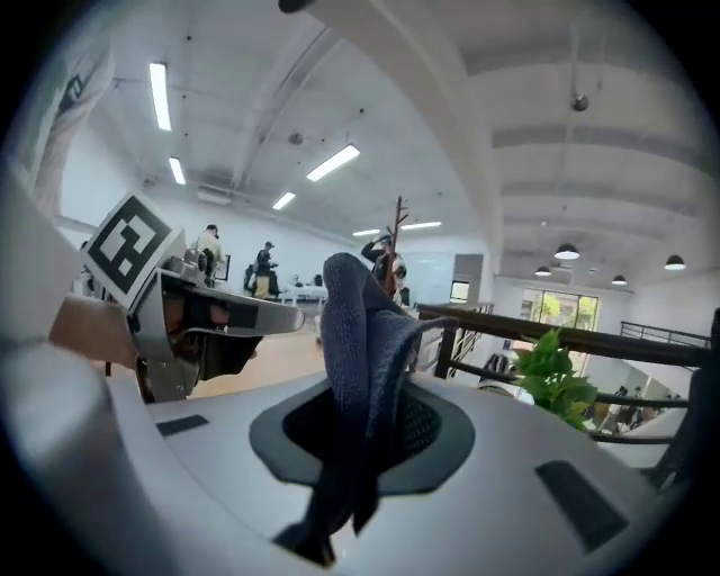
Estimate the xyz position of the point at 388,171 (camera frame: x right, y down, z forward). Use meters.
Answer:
(0.563, -2.617, 3.441)

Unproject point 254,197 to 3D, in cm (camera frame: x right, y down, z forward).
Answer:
(-329.4, -268.0, 428.8)

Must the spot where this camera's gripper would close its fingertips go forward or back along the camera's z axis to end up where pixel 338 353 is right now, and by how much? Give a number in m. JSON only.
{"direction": "back", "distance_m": 0.025}

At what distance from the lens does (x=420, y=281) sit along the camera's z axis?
534.8cm

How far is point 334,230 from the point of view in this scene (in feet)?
20.490

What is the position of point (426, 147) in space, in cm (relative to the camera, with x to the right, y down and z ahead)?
(117.5, -258.3, 256.0)

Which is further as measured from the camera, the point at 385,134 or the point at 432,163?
the point at 432,163

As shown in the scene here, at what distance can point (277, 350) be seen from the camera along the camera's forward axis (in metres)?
0.630

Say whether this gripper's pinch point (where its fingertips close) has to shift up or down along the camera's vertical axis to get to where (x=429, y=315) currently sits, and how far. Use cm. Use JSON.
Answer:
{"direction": "down", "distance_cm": 8.4}

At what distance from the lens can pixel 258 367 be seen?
18.90 inches

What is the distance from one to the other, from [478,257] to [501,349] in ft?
11.965

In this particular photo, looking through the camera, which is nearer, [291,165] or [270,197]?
[291,165]

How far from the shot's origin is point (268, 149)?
271.8cm

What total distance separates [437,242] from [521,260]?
122.20 inches

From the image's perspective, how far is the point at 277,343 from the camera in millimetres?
692

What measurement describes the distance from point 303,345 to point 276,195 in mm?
5601

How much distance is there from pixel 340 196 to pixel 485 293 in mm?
5056

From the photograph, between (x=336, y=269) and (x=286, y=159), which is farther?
(x=286, y=159)

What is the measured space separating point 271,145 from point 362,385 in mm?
4311

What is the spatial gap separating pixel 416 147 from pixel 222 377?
3892mm

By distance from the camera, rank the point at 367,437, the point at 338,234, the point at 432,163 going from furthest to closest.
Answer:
the point at 338,234 > the point at 432,163 > the point at 367,437

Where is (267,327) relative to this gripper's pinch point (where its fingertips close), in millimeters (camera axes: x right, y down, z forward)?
(-74, -18, 23)

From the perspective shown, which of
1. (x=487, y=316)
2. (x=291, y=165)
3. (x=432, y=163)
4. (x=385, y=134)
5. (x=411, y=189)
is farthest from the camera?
(x=411, y=189)

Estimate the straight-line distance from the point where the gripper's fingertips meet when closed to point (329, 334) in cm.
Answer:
3.8

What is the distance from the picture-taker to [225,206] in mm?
3895

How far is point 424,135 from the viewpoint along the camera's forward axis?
2281 mm

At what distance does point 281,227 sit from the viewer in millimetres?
5183
